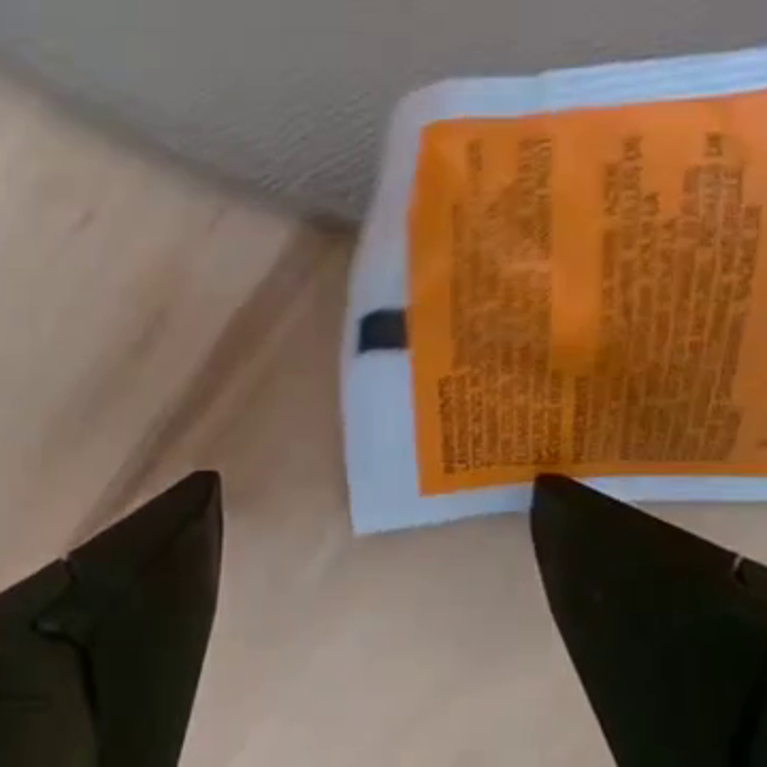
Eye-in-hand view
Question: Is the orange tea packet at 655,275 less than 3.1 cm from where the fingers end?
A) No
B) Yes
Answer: A) No

